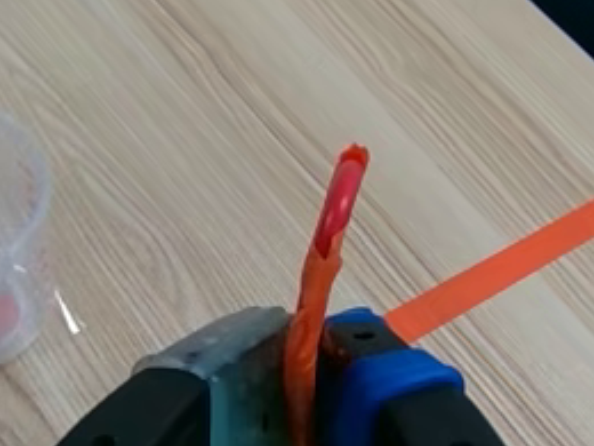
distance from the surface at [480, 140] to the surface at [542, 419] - 17.8 cm
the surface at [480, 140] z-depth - 52.0 cm
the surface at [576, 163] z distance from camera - 51.6 cm
